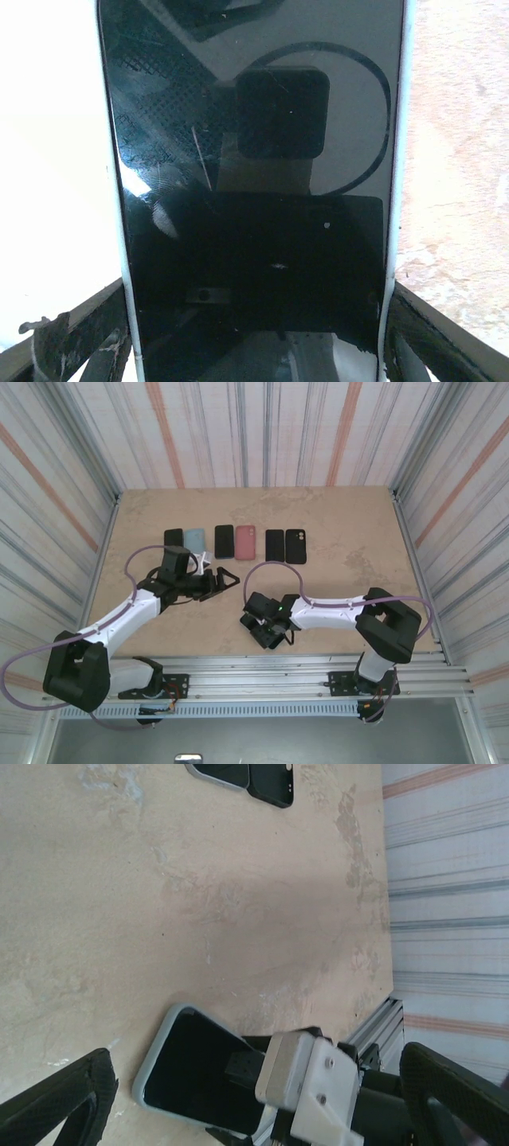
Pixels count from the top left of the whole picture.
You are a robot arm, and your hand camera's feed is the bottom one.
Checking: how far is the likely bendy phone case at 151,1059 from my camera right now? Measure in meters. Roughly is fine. Approximately 0.21 m
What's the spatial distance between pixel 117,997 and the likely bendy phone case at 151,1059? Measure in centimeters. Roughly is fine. Approximately 5 cm
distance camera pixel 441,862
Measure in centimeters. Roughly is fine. Approximately 64 cm
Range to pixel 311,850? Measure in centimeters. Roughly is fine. Approximately 39 cm
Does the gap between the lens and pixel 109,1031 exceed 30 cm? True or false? False
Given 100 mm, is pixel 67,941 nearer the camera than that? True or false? False
